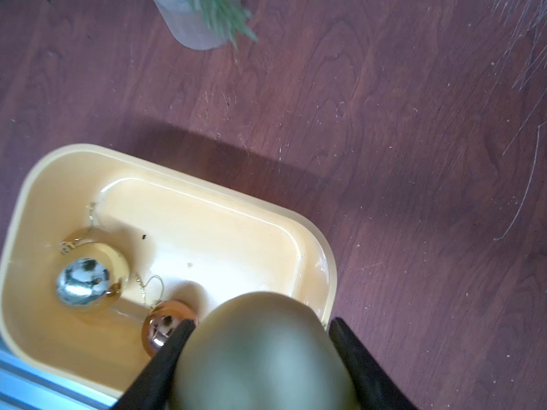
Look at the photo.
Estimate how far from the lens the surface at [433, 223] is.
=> 0.241 meters
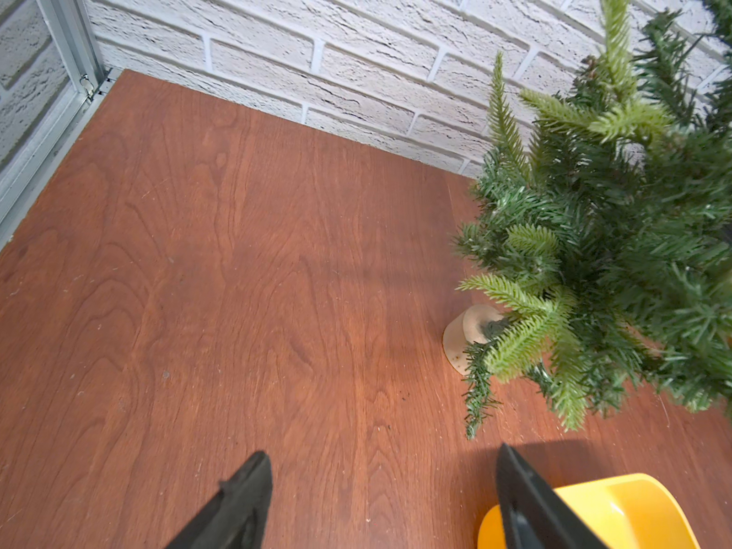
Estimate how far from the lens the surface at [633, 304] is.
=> 0.179 meters
